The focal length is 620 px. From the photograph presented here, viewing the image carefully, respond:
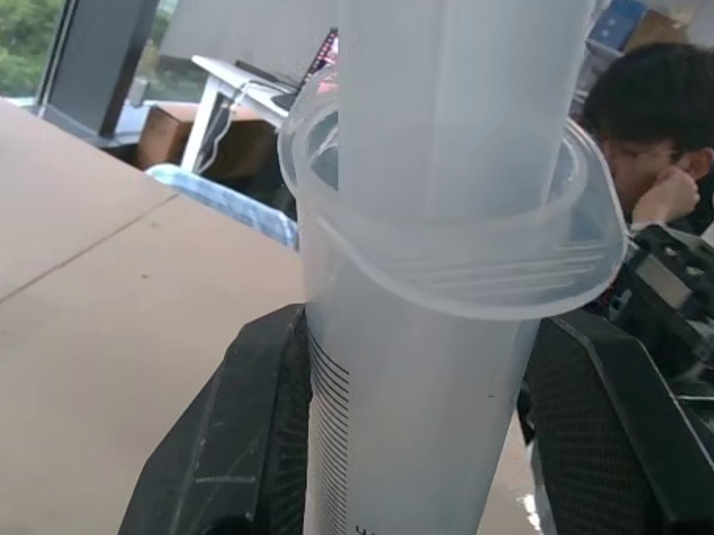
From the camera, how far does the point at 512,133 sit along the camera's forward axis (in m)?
0.071

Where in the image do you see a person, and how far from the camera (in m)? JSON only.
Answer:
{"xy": [661, 130], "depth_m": 0.848}

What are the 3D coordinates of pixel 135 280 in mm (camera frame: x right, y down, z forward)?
(-150, 9, 420)

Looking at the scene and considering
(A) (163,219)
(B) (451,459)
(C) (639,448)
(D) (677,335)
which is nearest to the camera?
(C) (639,448)

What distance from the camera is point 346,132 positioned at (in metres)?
0.076

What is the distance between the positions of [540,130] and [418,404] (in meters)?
0.038

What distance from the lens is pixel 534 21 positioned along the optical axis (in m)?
0.065

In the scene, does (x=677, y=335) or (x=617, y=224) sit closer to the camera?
(x=617, y=224)

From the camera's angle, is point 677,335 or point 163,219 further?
point 163,219

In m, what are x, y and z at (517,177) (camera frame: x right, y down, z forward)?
(0.019, -0.011, 0.073)

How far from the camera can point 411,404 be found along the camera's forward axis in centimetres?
8.3

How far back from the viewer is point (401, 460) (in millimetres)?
89

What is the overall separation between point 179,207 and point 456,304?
20.29 inches

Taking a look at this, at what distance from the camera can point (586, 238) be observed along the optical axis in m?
0.076

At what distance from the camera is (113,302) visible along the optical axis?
388 millimetres

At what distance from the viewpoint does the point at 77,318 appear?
0.359 metres

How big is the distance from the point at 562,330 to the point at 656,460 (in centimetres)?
2.4

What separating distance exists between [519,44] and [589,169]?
2.2 centimetres
